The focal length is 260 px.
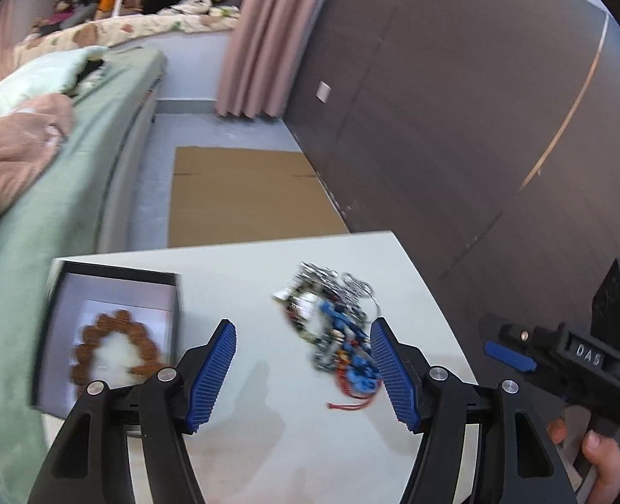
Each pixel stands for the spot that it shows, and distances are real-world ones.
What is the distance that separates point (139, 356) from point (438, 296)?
0.74 m

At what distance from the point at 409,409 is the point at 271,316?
185mm

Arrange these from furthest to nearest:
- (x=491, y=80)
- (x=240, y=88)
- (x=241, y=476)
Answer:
(x=240, y=88), (x=491, y=80), (x=241, y=476)

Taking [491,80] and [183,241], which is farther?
[183,241]

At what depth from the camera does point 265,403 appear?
0.19 m

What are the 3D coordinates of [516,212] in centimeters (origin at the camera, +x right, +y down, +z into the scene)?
(48.4, -9.5, 47.0)

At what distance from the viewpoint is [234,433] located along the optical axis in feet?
0.53

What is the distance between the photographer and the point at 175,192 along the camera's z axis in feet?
2.99

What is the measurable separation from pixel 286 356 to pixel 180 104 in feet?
5.47

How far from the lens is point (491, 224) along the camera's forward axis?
536mm

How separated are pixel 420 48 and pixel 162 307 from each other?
3.179ft

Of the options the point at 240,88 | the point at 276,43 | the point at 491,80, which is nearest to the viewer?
the point at 491,80

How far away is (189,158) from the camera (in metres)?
1.07

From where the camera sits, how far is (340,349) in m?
0.23

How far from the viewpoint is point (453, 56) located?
1.713 feet

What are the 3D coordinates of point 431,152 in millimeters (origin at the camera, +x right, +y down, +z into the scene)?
(361, -293, 680)

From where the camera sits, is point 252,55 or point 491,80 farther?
point 252,55

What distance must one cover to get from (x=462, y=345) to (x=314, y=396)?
60.8 cm

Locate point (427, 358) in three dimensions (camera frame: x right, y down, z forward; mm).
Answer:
(135, 120, 260)

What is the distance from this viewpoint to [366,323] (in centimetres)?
26.6

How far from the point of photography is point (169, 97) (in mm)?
1237

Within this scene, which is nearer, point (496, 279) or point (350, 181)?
point (496, 279)

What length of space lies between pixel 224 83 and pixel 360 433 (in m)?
1.57
